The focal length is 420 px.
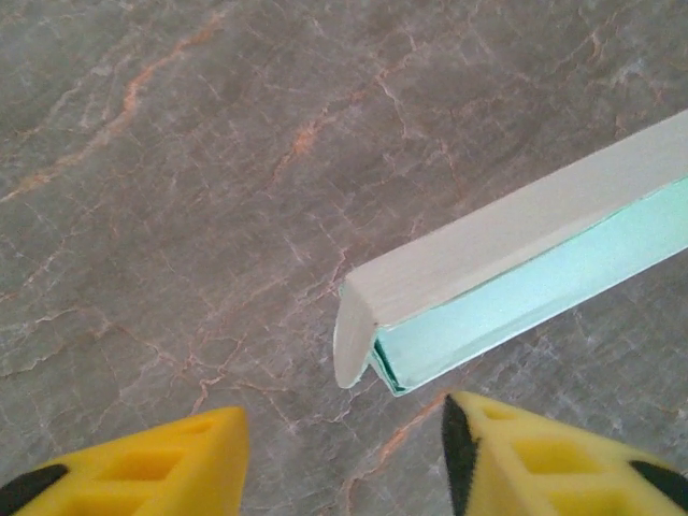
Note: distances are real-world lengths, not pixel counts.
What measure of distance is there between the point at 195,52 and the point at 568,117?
23.8 cm

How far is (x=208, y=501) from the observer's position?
6.9 cm

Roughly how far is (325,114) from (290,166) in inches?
1.55

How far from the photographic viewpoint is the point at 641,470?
0.199 feet

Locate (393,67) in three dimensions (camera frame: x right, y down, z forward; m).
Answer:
(0.035, -0.121, 0.265)

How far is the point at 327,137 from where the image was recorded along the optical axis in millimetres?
257

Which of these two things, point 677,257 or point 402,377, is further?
point 677,257

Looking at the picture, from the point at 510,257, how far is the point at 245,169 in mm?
185

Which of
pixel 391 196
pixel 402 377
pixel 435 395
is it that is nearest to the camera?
pixel 402 377

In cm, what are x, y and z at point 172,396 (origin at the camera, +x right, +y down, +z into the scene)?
(-9.1, 7.5, 23.1)

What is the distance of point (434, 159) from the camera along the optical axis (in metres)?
0.254

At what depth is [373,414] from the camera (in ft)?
0.750

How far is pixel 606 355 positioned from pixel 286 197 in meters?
0.201

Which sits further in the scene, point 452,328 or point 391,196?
point 391,196

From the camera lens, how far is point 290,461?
0.225m

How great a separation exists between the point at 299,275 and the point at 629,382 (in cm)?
19.1

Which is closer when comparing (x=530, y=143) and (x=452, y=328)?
(x=452, y=328)

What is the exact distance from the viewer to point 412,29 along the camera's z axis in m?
0.270

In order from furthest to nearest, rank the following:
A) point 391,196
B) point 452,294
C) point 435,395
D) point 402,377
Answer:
point 391,196 → point 435,395 → point 402,377 → point 452,294

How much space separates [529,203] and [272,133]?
174mm

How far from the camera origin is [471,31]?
269 mm

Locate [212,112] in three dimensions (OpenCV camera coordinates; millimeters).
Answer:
(-78, -91, 261)

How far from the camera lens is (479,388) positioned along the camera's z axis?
0.230 meters
